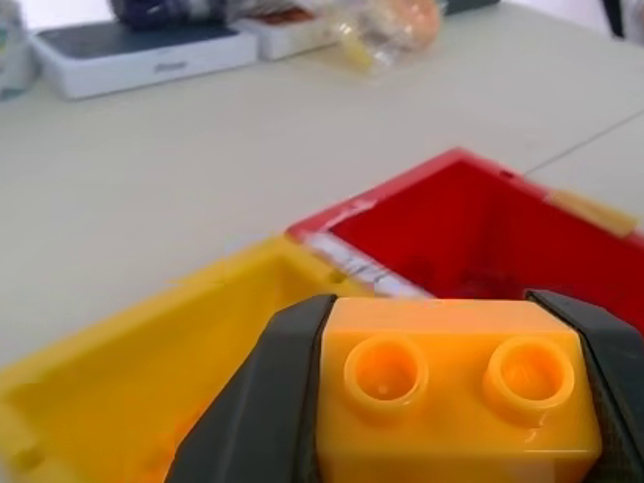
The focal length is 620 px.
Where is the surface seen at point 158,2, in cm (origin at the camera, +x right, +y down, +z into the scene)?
(-14.6, -21.6, 57.6)

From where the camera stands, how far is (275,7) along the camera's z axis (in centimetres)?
63.3

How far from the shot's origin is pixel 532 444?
0.220ft

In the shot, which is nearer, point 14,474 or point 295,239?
point 14,474

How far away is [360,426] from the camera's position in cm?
7.1

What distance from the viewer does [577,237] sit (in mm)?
282

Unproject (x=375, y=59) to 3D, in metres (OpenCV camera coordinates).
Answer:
(0.053, -0.178, 0.608)

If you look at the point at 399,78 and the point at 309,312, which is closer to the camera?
the point at 309,312

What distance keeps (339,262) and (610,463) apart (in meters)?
0.177

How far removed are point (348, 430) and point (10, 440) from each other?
0.427 feet

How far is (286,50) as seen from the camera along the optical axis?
629 mm

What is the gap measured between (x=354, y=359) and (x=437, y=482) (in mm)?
18

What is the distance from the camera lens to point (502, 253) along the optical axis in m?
0.313

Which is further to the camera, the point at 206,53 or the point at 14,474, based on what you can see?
the point at 206,53

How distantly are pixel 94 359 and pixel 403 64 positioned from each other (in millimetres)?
527

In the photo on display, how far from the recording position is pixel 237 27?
61.7 centimetres

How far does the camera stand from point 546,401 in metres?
0.066
